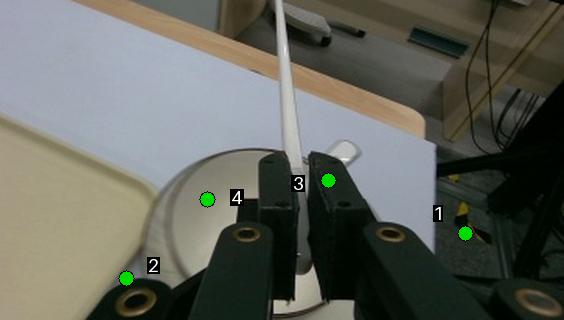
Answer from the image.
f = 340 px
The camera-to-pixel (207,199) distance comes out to 21.1 cm.
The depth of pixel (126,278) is 22.3 cm.
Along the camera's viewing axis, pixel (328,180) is 9.1 cm out.
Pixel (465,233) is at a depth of 114.8 cm.
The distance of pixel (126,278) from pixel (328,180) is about 19.2 cm.
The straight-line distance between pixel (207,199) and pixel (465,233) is 116.7 cm.
